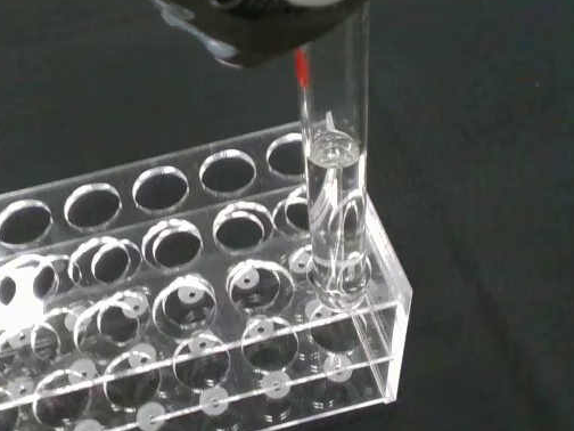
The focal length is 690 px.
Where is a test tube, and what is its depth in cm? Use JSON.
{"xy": [334, 99], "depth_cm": 17.4}
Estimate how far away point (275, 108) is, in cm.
35.8
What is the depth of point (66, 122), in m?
0.370
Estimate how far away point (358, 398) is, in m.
0.256
